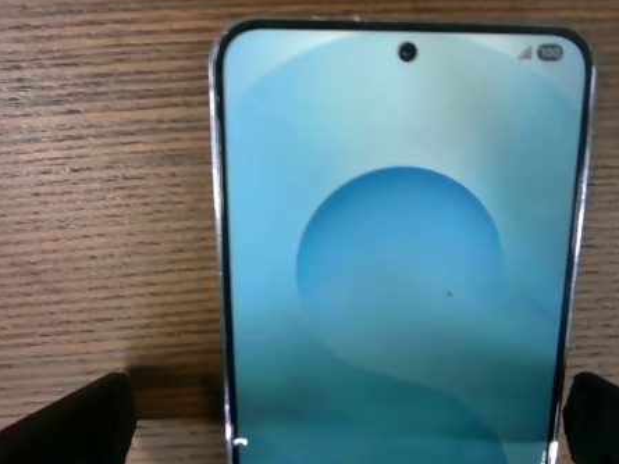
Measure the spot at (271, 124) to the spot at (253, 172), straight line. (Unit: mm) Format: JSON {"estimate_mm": 10}
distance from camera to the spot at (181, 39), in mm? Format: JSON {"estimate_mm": 92}
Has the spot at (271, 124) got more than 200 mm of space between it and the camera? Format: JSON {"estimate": false}
